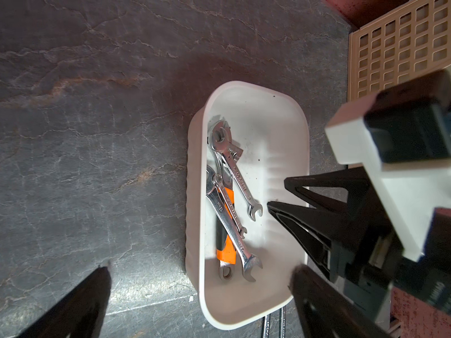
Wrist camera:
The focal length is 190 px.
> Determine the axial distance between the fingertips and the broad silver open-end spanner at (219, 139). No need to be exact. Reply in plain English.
Looking down the gripper's axis, the fingertips are behind the broad silver open-end spanner at (219, 139) by 0.17 m.
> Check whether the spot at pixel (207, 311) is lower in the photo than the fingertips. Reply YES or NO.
YES.
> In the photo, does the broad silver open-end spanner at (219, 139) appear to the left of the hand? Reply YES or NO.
NO
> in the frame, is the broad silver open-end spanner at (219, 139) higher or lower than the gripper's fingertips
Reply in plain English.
The broad silver open-end spanner at (219, 139) is higher in the frame.
